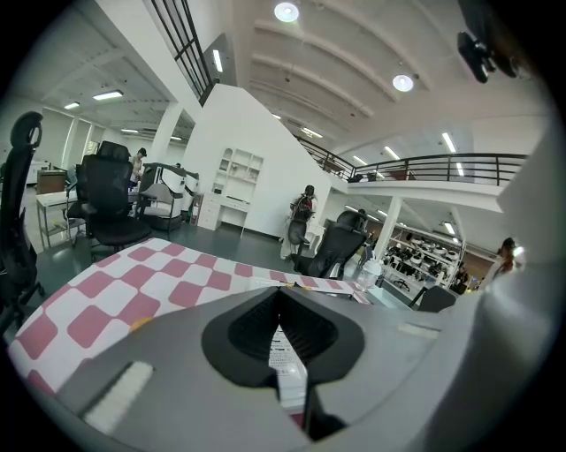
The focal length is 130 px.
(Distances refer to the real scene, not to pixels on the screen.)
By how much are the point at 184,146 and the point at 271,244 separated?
192.55 inches

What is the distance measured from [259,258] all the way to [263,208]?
1426mm

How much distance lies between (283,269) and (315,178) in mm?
2538

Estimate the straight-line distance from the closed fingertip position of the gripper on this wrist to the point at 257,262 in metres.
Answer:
2.107

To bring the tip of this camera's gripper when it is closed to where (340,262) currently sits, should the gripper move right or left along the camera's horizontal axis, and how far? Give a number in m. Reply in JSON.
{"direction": "right", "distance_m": 0.604}

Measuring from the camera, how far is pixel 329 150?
7.419 meters

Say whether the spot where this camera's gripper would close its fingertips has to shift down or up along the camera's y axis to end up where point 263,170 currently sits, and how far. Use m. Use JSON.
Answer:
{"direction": "up", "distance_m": 1.335}

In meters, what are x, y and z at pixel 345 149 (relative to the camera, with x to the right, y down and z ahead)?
(3.593, -4.034, 6.234)

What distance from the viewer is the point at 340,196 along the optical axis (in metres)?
5.847

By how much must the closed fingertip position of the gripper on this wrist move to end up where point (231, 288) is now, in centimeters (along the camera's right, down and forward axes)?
(-14.3, 12.9, 23.2)

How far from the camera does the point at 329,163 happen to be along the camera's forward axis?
5125 mm

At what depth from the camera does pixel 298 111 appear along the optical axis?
19.042 ft

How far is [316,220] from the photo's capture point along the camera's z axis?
367.1 centimetres

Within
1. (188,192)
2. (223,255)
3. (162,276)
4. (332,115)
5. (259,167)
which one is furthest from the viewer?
(332,115)

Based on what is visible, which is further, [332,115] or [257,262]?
[332,115]

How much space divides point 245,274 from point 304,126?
8558 millimetres

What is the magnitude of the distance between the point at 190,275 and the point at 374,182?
5227 mm

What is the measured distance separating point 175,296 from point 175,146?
6.034m

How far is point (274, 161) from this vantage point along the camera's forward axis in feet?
10.099

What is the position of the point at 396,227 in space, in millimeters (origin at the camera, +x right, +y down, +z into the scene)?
(4102, 128, 3755)

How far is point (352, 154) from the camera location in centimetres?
683.3

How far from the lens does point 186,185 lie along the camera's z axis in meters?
2.299

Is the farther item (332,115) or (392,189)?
(332,115)

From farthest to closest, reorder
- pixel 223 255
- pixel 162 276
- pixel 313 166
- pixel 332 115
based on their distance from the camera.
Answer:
pixel 332 115, pixel 313 166, pixel 223 255, pixel 162 276

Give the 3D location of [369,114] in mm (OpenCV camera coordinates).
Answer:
(3998, -4873, 4208)

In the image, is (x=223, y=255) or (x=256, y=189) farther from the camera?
(x=256, y=189)

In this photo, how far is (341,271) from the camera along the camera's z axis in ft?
4.273
